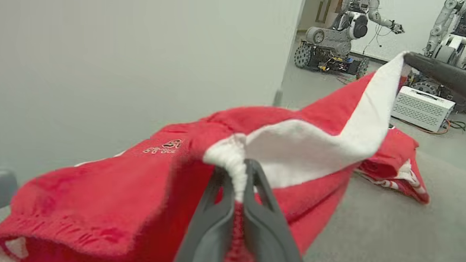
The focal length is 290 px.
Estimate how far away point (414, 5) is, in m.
2.647
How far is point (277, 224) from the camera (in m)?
0.075
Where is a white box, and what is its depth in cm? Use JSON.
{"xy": [422, 108], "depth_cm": 162.4}
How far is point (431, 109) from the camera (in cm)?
159.4
